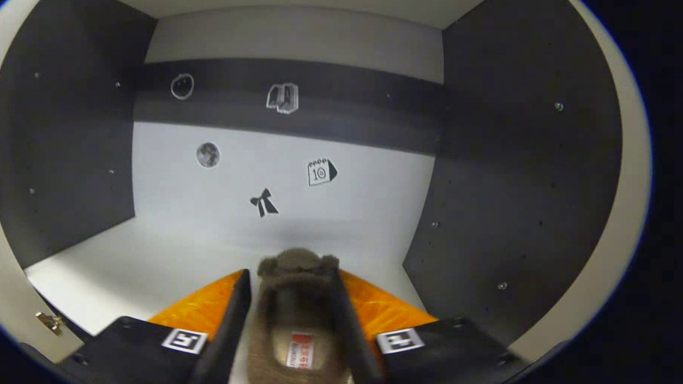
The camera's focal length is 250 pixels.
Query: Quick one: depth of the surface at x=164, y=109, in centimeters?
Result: ~27.1 centimeters.
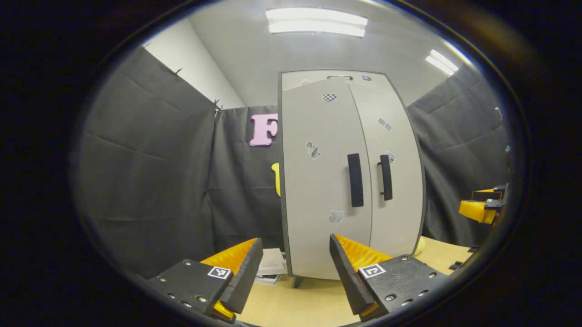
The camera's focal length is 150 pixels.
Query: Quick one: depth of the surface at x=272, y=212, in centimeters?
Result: ~97.9 centimeters.
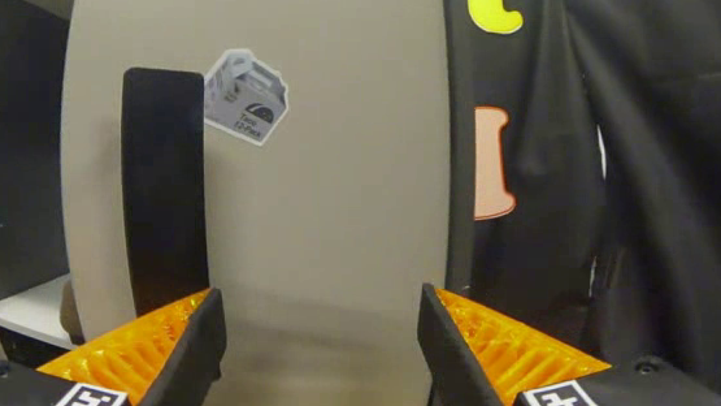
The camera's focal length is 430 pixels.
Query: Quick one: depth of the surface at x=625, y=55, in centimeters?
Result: ~84.8 centimeters.
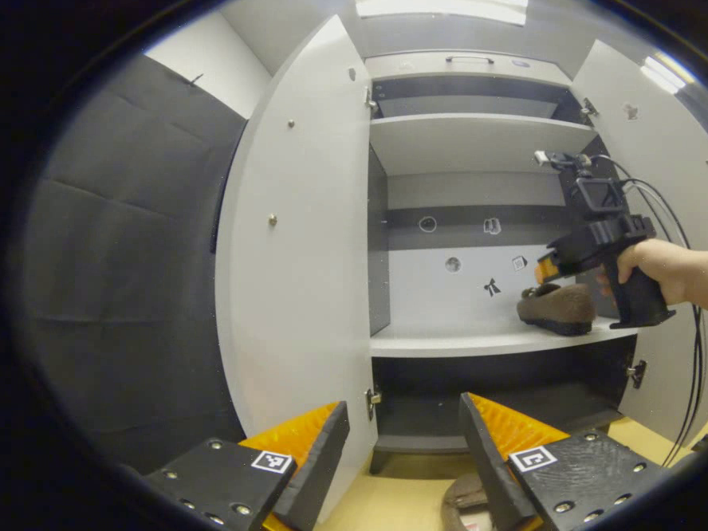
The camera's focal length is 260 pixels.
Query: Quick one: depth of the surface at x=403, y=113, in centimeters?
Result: ~55.0 centimeters.
